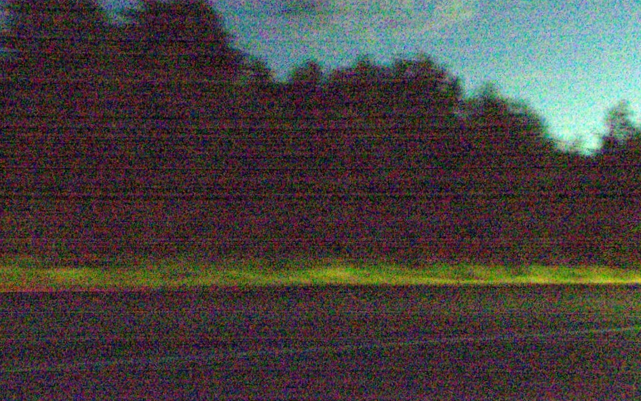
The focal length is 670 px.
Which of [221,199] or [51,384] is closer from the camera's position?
[51,384]

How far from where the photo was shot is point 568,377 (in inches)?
341

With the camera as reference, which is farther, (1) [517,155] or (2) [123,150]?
(1) [517,155]

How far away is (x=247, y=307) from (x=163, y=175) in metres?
23.2

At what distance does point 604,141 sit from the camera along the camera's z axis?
5848cm

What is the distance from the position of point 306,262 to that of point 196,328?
2855cm

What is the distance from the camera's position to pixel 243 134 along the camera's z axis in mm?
35124

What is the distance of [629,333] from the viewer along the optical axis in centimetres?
1422

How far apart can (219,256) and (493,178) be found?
67.8 ft

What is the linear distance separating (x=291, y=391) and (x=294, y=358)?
232cm

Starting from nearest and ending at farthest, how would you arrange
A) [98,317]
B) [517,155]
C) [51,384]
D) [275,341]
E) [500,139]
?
[51,384] → [98,317] → [275,341] → [517,155] → [500,139]

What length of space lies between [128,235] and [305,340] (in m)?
25.5

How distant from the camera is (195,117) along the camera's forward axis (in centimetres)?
3368

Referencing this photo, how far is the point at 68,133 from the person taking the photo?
97.9 feet

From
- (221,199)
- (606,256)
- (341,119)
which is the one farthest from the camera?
(606,256)

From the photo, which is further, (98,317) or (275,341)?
(275,341)

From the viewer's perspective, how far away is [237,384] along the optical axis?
7.42 meters

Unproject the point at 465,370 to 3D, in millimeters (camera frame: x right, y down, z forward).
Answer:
(1904, 2172, 8943)

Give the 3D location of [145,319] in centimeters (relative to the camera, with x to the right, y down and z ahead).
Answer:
(-273, 177, 1008)

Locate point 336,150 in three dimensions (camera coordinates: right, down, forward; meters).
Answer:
(0.79, -2.71, 38.80)

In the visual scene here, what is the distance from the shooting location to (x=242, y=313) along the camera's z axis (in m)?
11.1

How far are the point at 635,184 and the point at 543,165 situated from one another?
521 inches

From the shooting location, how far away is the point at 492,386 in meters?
7.98
